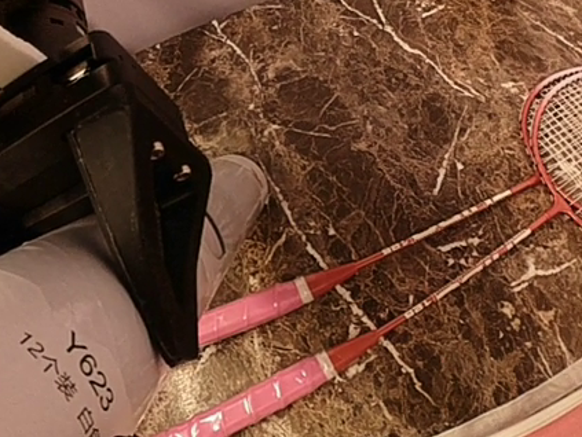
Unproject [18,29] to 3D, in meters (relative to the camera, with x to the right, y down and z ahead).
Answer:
(-0.103, -0.073, 0.150)

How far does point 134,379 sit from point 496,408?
0.31 m

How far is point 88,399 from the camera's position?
0.289 ft

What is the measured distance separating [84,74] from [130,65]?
15mm

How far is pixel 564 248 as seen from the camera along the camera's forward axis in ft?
1.22

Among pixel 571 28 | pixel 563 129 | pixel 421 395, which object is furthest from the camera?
pixel 571 28

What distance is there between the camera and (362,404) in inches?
13.55

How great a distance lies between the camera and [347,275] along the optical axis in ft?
1.27

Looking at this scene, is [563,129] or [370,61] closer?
[563,129]

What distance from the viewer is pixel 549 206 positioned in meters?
0.39

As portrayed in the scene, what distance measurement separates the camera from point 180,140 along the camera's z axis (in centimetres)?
14.9

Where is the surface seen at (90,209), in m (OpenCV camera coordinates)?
(-0.077, -0.004, 0.170)

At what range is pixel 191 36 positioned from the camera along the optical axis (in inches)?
23.47

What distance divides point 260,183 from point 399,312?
17.3cm

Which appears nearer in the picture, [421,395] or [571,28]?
[421,395]

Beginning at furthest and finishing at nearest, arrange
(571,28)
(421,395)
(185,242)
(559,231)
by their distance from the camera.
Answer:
(571,28) > (559,231) > (421,395) > (185,242)

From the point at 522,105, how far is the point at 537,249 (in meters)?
0.17

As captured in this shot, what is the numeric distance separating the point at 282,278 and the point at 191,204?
25.8cm

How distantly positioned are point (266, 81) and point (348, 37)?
11.7cm

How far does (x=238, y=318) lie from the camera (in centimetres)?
37.4

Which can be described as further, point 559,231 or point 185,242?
point 559,231

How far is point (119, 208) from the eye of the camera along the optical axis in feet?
0.40

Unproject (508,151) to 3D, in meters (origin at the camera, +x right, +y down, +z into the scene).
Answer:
(0.214, -0.065, 0.428)
